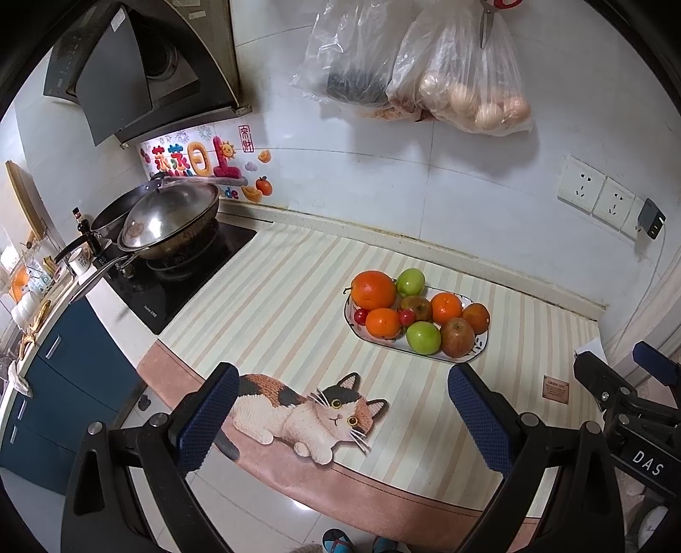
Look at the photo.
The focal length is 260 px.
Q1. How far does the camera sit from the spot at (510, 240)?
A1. Around 18.4 inches.

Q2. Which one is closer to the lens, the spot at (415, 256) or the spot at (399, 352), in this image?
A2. The spot at (399, 352) is closer.

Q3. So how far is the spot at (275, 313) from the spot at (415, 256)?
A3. ~13.7 inches

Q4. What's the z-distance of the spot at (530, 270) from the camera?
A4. 19.1 inches or so.

